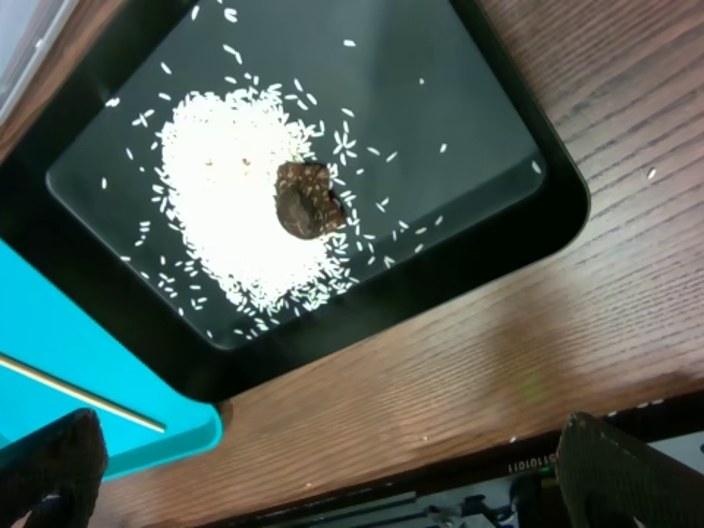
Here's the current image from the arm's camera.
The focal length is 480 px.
Is the tool tip left of the black tray located at (514, 211)? Write 1 for yes and 0 for no. -> 1
How far ahead of your fingertips is the black tray located at (514, 211), counting only the way the gripper faces? I need it in cm. -> About 15.8 cm.
